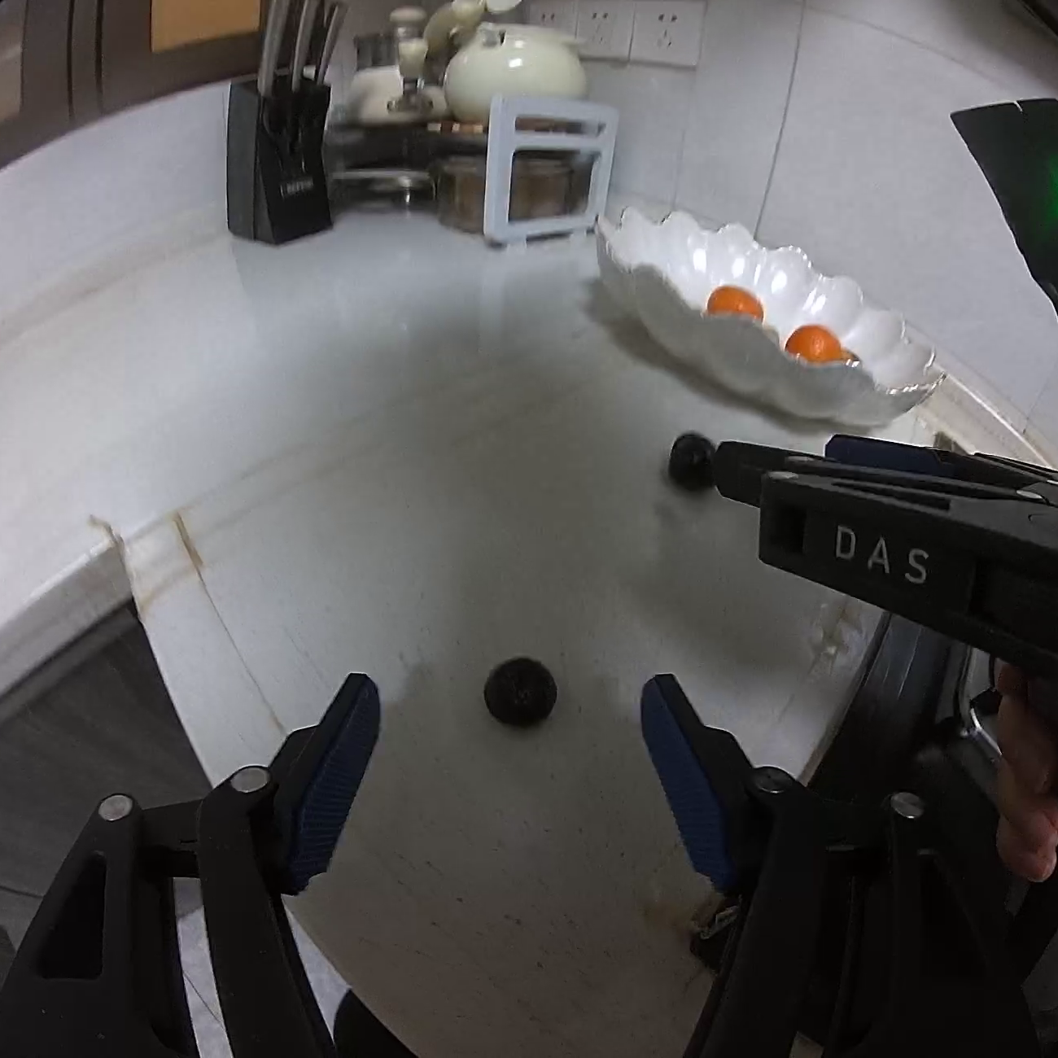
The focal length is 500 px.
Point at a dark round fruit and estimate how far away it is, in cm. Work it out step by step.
Position in the image: (517, 688)
Edge pixels: (483, 692), (556, 692)
Span in the image = 556 - 483 = 73 px
Physical span: about 2.2 cm
Distance = focal length * physical span / span in the image = 500 * 2.2 / 73 = 15.1 cm
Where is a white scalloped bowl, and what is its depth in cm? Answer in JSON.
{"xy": [675, 251], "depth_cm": 37.0}
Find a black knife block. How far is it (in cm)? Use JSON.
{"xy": [277, 196], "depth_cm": 41.9}
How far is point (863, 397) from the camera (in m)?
0.221
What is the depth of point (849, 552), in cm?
7.6
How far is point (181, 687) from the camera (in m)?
0.150
